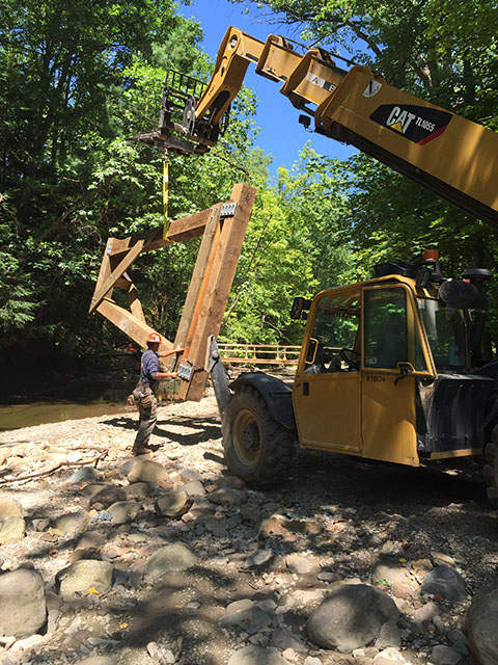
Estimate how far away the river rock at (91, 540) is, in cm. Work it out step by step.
Edges: (77, 541), (107, 538)
Actual size ≈ 26.0 cm
Size in the image = √((107 - 77)² + (541 - 538)²) = 30 px
Focal length ≈ 470 px
Depth = focal length · actual size / size in the image = 470 · 26.0 / 30 = 407.3 cm
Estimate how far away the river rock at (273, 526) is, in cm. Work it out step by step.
Edges: (257, 533), (293, 533)
Actual size ≈ 33.3 cm
Size in the image = 293 - 257 = 36 px
Depth = focal length · actual size / size in the image = 470 · 33.3 / 36 = 434.7 cm
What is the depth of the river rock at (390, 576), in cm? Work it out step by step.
Edges: (371, 577), (413, 580)
Actual size ≈ 31.5 cm
Size in the image = √((413 - 371)² + (580 - 577)²) = 42 px
Depth = focal length · actual size / size in the image = 470 · 31.5 / 42 = 352.5 cm
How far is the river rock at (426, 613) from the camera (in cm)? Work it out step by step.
Edges: (414, 620), (437, 605)
Actual size ≈ 17.7 cm
Size in the image = √((437 - 414)² + (620 - 605)²) = 27 px
Depth = focal length · actual size / size in the image = 470 · 17.7 / 27 = 308.1 cm
